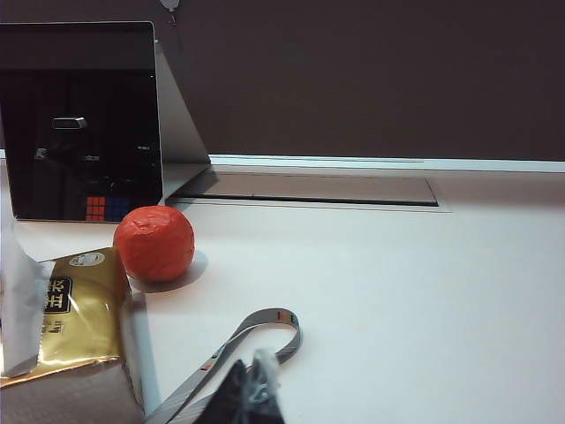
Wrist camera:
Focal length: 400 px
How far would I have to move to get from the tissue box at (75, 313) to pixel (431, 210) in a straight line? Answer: approximately 42 cm
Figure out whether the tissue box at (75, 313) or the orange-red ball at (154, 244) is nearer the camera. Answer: the tissue box
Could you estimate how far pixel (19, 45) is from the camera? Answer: approximately 46 cm
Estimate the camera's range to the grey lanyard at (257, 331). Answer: approximately 33 cm
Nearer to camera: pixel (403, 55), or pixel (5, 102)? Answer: pixel (5, 102)
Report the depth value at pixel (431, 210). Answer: approximately 52 cm
